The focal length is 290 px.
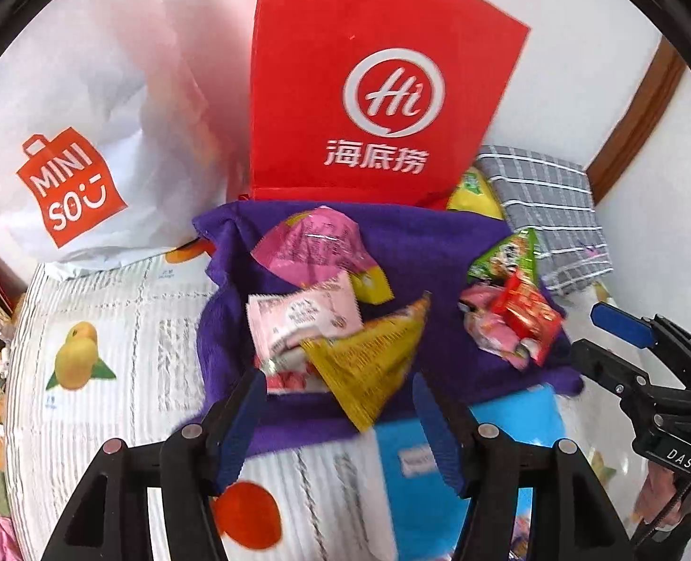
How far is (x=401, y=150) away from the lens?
247 millimetres

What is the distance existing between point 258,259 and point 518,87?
0.433m

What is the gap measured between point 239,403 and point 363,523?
148mm

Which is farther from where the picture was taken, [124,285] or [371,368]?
[124,285]

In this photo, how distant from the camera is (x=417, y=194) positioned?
0.974 feet

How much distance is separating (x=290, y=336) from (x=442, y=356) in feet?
0.443

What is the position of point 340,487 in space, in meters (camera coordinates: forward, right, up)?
(0.162, -0.003, -0.141)

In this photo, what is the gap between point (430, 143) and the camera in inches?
9.65

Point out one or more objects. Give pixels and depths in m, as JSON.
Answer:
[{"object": "bigger pink bag", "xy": [316, 250], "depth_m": 0.211}, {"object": "yellow packet", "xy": [368, 364], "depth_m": 0.167}, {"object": "pale pink packet", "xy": [302, 321], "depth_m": 0.183}, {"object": "fruit-printed tabletop", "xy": [109, 349], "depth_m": 0.179}, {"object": "purple towel", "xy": [420, 255], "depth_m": 0.305}]

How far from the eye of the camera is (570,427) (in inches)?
8.48

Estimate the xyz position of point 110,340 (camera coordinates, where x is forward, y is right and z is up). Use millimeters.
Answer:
(183, -200, -48)

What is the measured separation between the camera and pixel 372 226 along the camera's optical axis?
0.977ft

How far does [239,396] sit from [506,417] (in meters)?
0.165

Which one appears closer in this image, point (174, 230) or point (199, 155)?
point (199, 155)

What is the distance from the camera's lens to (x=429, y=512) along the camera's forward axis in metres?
0.114

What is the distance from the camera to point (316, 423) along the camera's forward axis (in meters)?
0.160

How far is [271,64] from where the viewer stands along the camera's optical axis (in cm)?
16.0

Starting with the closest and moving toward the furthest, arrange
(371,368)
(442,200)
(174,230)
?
(371,368)
(174,230)
(442,200)
